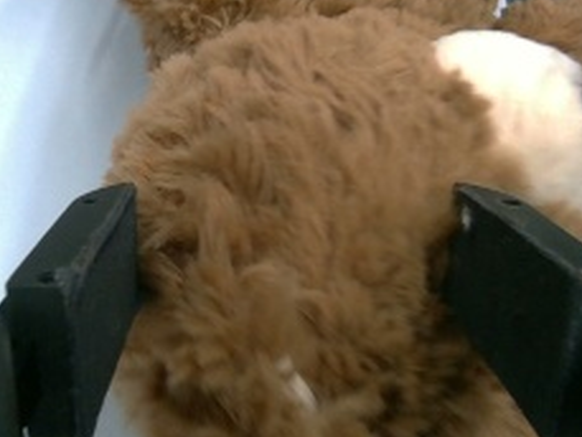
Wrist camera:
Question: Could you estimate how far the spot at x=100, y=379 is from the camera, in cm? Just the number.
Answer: 7.6

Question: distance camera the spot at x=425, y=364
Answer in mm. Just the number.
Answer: 96

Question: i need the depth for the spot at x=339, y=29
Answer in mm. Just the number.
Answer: 123

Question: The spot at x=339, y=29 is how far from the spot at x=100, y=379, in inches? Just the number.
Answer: 3.5

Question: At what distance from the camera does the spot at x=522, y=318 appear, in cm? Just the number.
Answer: 8.1

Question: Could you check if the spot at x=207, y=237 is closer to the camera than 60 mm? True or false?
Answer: false

